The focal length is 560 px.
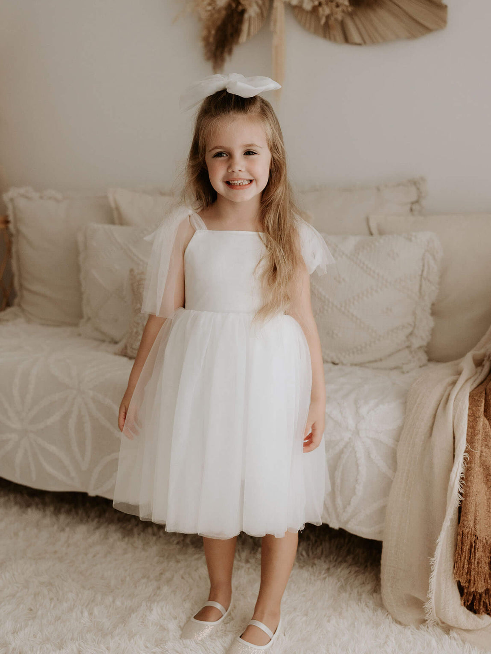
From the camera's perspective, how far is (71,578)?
1237mm

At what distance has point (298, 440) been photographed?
1022mm

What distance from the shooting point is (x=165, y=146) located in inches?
80.9

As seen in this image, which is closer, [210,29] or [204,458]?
[204,458]

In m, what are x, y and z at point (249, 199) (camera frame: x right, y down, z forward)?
(0.01, -0.24, 1.04)

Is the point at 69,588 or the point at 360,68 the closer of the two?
the point at 69,588

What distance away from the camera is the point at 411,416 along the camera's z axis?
1.15 m

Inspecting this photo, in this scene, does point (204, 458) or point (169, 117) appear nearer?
point (204, 458)

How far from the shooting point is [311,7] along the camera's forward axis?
1743mm

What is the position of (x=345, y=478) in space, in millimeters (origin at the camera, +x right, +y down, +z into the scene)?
(210, 321, 1182)

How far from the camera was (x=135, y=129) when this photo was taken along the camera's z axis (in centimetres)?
209

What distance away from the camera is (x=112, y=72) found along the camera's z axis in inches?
81.7

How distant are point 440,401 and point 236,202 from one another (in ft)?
1.89

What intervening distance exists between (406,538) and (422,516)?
57 millimetres

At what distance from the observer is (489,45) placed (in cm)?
161

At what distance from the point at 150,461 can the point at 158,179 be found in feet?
4.39

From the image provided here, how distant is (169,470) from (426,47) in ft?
4.77

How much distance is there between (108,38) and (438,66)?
1169mm

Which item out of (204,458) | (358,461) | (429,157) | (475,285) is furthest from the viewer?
(429,157)

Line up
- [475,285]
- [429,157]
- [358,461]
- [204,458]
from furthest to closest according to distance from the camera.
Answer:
[429,157] > [475,285] > [358,461] > [204,458]

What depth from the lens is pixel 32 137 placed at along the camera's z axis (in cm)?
226

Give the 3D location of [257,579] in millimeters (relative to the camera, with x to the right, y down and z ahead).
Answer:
(26, 559, 1240)

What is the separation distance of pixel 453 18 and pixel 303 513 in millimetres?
1462
